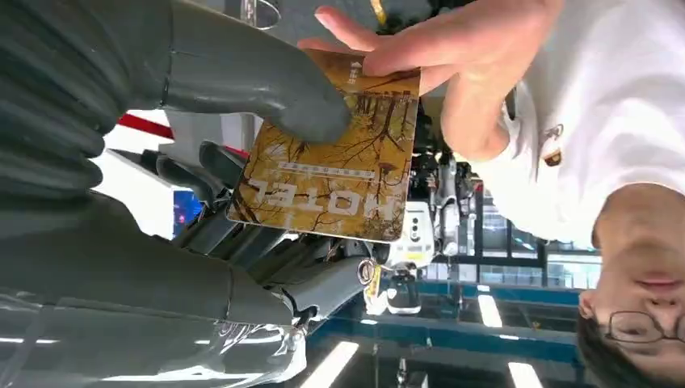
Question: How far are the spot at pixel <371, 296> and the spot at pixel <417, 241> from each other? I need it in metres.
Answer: 0.4

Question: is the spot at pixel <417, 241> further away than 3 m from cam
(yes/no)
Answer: No

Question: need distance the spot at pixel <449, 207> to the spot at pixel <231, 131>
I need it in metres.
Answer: 1.3

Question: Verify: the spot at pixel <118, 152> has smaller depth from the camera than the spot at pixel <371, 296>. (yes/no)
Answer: Yes

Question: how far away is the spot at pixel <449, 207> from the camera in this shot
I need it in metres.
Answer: 2.1

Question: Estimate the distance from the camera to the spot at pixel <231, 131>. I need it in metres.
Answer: 1.9

